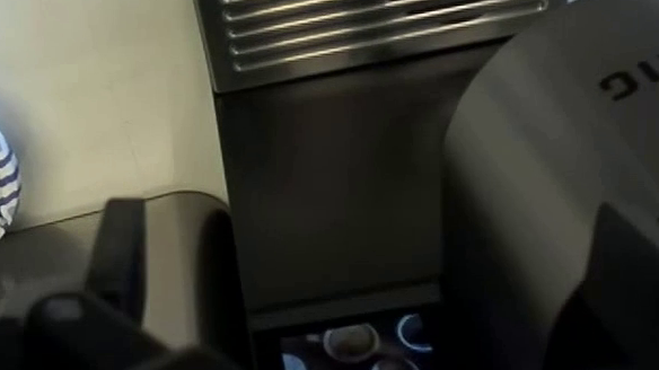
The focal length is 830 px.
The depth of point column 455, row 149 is 29.4 centimeters.
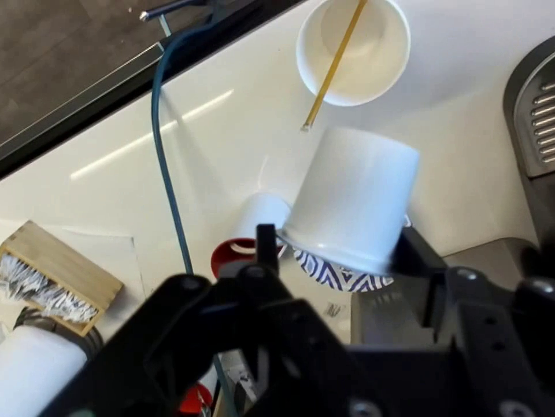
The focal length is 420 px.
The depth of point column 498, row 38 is 41.9 centimeters.
